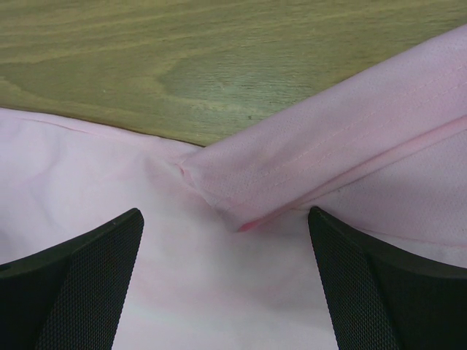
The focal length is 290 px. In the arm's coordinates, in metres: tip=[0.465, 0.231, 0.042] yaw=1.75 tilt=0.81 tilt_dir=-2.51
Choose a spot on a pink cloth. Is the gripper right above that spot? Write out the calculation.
Pink cloth: at (370, 151)
Where the gripper would land: (237, 206)
Gap right in the image ~ 0.068 m
Gap up in the image ~ 0.033 m
Image right, in the arm's axes = (cos(yaw), sin(yaw)) = (cos(1.75), sin(1.75)) = (-0.178, 0.984)
Image up, in the arm's axes = (-sin(yaw), cos(yaw)) = (-0.984, -0.178)
Move = gap right * image right + gap up * image up = 0.068 * (-0.178, 0.984) + 0.033 * (-0.984, -0.178) = (-0.045, 0.061) m
Target = tip + move = (0.465, 0.231) + (-0.045, 0.061) = (0.420, 0.292) m
Distance to move = sqrt((-0.045)**2 + 0.061**2) = 0.076 m
Lined up (within 0.02 m)? 0.076 >= 0.02, so no
